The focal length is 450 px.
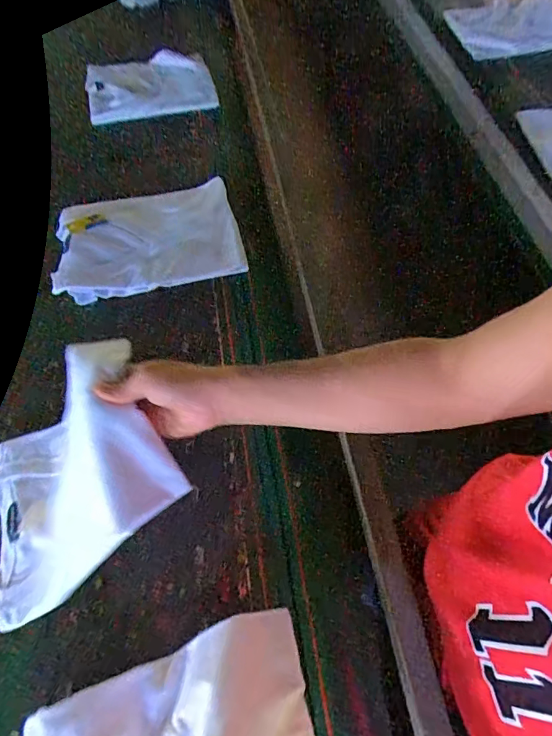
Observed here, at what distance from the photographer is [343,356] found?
0.456 meters

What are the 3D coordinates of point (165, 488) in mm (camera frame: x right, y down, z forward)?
(-116, 126, 470)

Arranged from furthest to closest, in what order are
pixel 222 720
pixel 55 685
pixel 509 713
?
pixel 55 685
pixel 222 720
pixel 509 713

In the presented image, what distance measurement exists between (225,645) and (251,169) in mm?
945

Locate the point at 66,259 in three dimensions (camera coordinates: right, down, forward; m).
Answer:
(-0.342, -0.176, 0.733)

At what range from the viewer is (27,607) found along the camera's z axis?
1.664 ft

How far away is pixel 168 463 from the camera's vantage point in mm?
481

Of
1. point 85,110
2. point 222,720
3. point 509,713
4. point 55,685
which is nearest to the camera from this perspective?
point 509,713

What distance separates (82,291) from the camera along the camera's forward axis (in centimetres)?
72.1

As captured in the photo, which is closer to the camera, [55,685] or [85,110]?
[55,685]

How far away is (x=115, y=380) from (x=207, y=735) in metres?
0.347

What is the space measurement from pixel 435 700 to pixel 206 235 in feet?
2.435

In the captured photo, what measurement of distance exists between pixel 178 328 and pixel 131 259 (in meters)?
0.137

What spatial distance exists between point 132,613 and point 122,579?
38 mm

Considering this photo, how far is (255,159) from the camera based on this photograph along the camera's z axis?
0.993 m

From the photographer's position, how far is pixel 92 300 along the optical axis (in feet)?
2.393

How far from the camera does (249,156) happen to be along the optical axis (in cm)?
101.1

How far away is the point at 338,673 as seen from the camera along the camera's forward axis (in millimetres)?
511

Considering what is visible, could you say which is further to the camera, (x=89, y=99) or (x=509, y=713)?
(x=89, y=99)

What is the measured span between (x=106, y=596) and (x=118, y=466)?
175mm

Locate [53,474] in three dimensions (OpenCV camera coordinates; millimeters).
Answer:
(-286, 137, 578)

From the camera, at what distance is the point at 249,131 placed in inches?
37.60

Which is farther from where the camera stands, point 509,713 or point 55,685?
point 55,685
